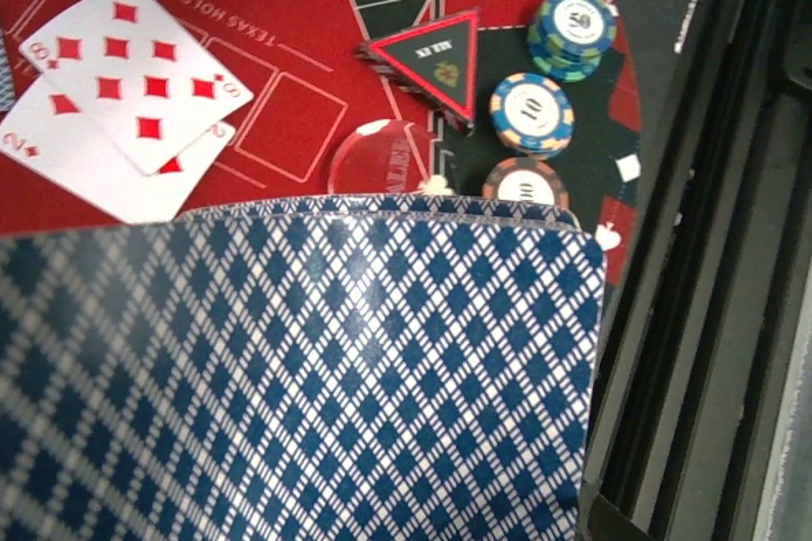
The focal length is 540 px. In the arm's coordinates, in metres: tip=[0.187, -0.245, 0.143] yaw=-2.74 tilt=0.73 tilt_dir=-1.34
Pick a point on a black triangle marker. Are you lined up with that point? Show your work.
Black triangle marker: at (433, 54)
Going straight down, the gripper lands at: (378, 445)
Offset right in the image ≈ 0.042 m
Offset up in the image ≈ 0.173 m
Image right, in the arm's axes = (cos(yaw), sin(yaw)) = (cos(-2.74), sin(-2.74)) = (-0.920, -0.391)
Image up, in the arm's axes = (-sin(yaw), cos(yaw)) = (0.391, -0.920)
Move = offset right · image right + offset up · image up = 0.042 · (-0.920, -0.391) + 0.173 · (0.391, -0.920) = (0.029, -0.176) m
Target = tip + move = (0.187, -0.245) + (0.029, -0.176) = (0.216, -0.421) m
Distance to move = √(0.029² + (-0.176)²) = 0.178 m
Lined up (within 0.02 m)? 0.178 ≥ 0.02, so no
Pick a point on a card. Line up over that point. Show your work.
Card: at (117, 54)
Going straight down, the gripper lands at: (378, 445)
Offset right in the image ≈ -0.104 m
Offset up in the image ≈ 0.160 m
Image right, in the arm's axes = (cos(yaw), sin(yaw)) = (cos(-2.74), sin(-2.74)) = (-0.920, -0.391)
Image up, in the arm's axes = (-sin(yaw), cos(yaw)) = (0.391, -0.920)
Move = offset right · image right + offset up · image up = -0.104 · (-0.920, -0.391) + 0.160 · (0.391, -0.920) = (0.158, -0.107) m
Target = tip + move = (0.187, -0.245) + (0.158, -0.107) = (0.345, -0.352) m
Distance to move = √(0.158² + (-0.107)²) = 0.191 m
Lined up before moving (within 0.02 m)? 0.191 ≥ 0.02, so no
